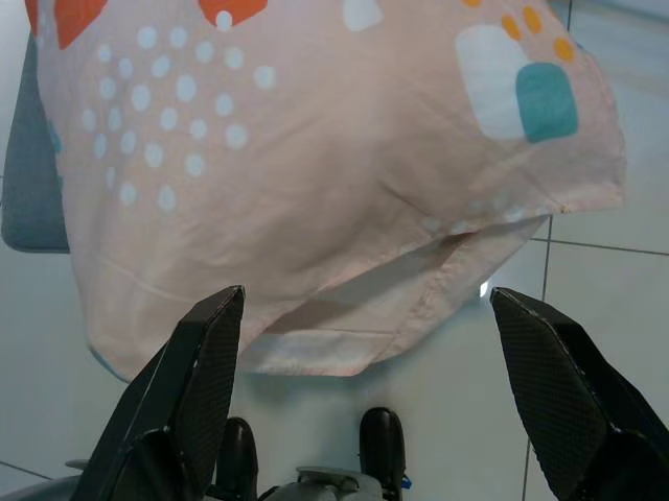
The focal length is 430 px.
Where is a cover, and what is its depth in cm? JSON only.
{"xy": [361, 330], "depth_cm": 40.4}
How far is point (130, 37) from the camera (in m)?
0.285
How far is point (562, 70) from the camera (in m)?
0.284
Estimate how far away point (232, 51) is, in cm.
26.7
